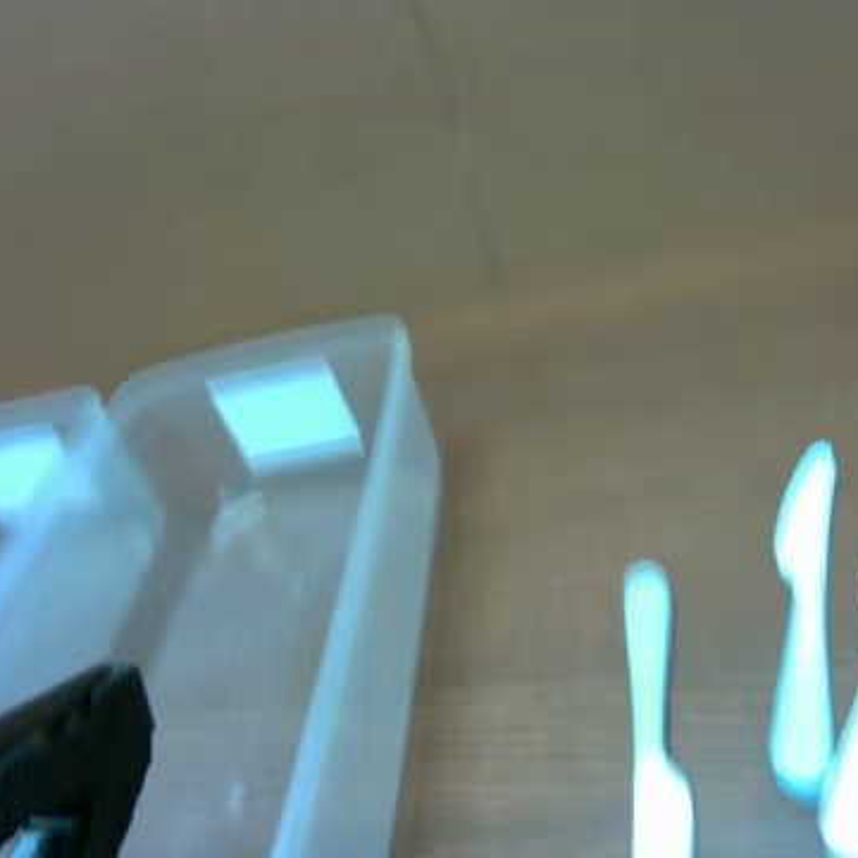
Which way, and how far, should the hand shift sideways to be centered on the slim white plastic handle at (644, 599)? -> right 2.6 inches
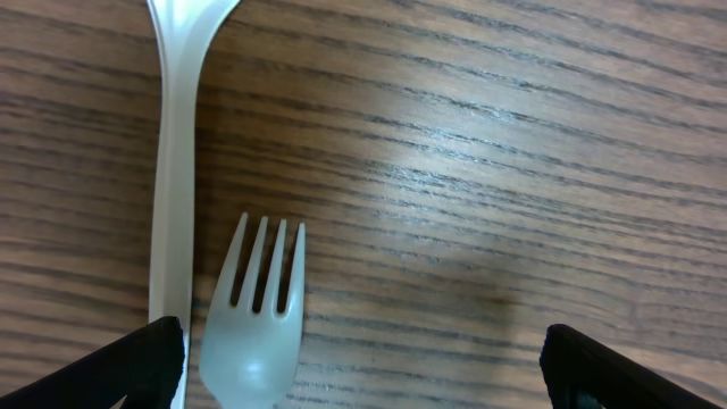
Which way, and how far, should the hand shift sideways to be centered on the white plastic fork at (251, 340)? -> left 1.2 inches
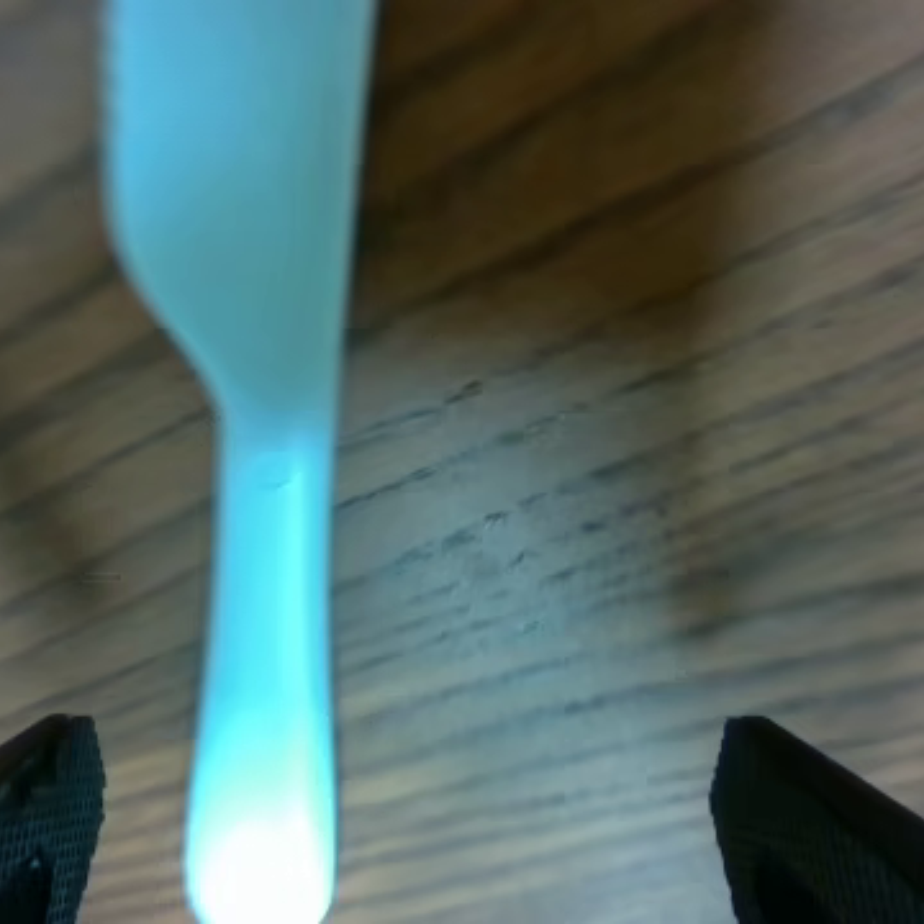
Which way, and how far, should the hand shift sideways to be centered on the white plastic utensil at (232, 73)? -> left 0.6 inches
